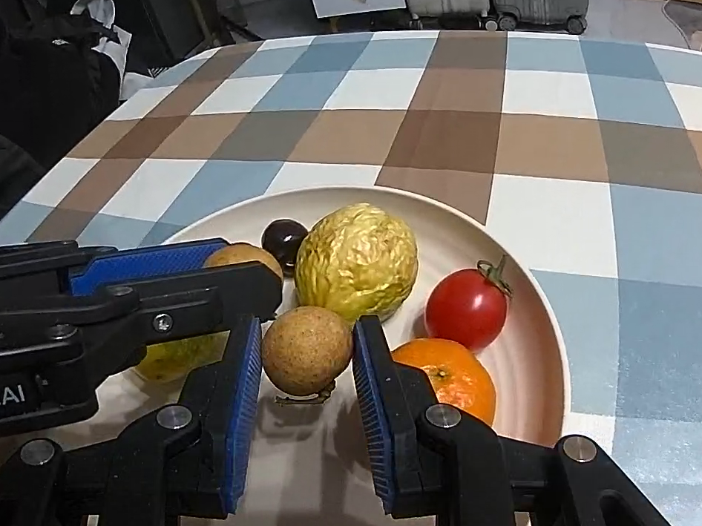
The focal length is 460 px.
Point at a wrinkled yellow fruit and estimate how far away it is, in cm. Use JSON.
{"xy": [359, 261], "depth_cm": 15.5}
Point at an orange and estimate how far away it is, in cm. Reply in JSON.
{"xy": [462, 385], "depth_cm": 11.7}
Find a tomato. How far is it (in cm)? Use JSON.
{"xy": [467, 308], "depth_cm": 14.3}
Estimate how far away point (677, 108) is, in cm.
22.7
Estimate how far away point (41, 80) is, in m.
0.61
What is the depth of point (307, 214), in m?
0.22
